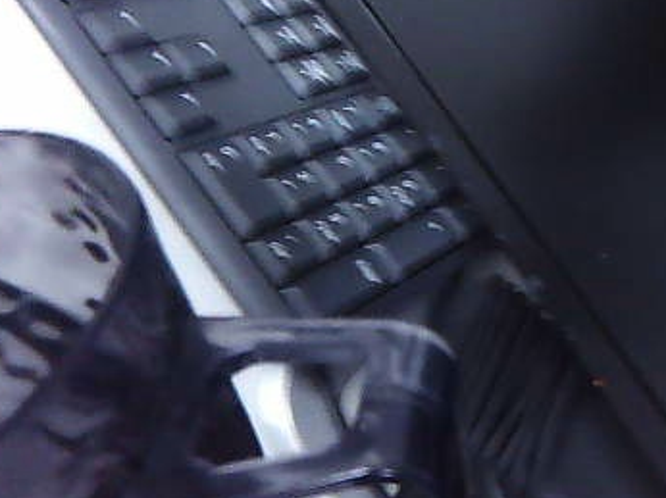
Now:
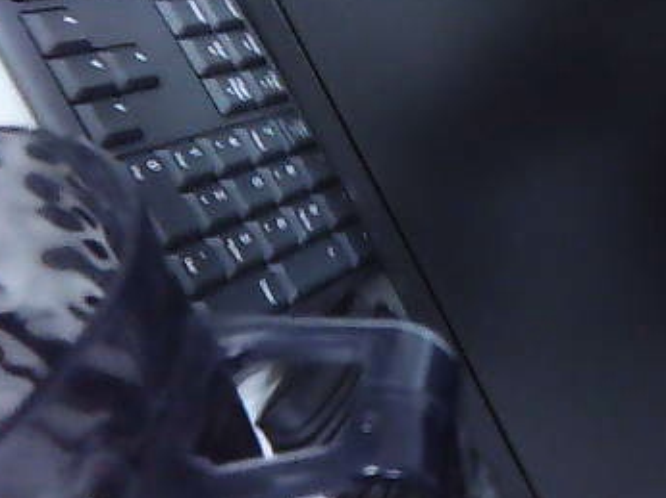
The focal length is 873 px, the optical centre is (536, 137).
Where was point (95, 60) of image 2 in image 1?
[157, 53]
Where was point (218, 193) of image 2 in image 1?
[303, 175]
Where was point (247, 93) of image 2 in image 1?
[325, 74]
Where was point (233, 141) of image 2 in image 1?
[314, 122]
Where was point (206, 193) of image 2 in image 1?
[290, 176]
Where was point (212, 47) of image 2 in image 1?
[282, 31]
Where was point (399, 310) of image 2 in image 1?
[517, 283]
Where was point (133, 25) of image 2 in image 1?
[196, 17]
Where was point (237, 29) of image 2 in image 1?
[307, 13]
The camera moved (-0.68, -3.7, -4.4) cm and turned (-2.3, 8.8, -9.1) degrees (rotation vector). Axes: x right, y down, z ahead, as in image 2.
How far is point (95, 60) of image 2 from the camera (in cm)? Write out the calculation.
In image 1: (157, 53)
Lens distortion: small
Corrected for the turn = (157, 53) rotated by (2.3, -8.8, 9.1) degrees = (6, -67)
Parallax in y = -67 - 60 = -127 px
Pixels from centre = -67 - 137 = -204 px
Depth = (focal length * move down - pixels from centre * move ahead) / parallax = (873 * (-3.7) - (-204) * (-4.4)) / (-127) = (-3230.1 - 897.6) / (-127) = -4127.7 / (-127) = 32.5 cm
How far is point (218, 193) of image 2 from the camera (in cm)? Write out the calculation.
In image 1: (303, 175)
Lens distortion: small
Corrected for the turn = (303, 175) rotated by (2.3, -8.8, 9.1) degrees = (152, 91)
Parallax in y = 91 - 193 = -102 px
Pixels from centre = 91 - 137 = -46 px
Depth = (focal length * move down - pixels from centre * move ahead) / parallax = (873 * (-3.7) - (-46) * (-4.4)) / (-102) = (-3230.1 - 202.4) / (-102) = -3432.5 / (-102) = 33.7 cm
